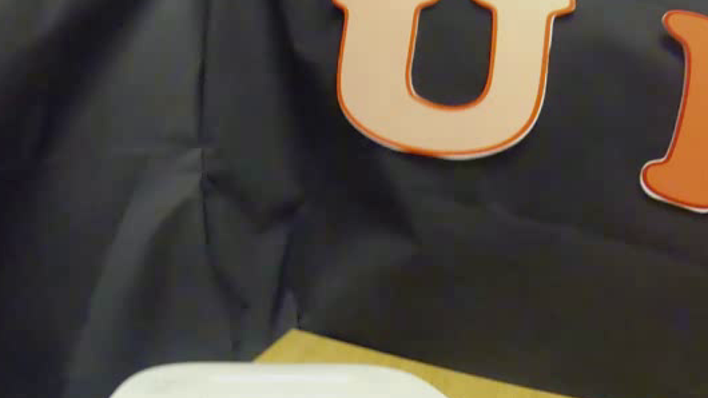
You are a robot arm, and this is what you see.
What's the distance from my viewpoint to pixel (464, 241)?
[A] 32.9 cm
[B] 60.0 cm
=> B
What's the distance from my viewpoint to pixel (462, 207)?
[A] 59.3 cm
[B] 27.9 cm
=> A
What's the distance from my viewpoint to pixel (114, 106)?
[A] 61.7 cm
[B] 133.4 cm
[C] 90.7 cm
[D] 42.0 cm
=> A
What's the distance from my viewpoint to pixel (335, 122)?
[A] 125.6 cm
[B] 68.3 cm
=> B
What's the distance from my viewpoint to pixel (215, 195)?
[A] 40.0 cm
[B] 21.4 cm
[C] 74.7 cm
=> C
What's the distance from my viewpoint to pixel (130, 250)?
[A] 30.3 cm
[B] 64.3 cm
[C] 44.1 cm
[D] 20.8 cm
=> B
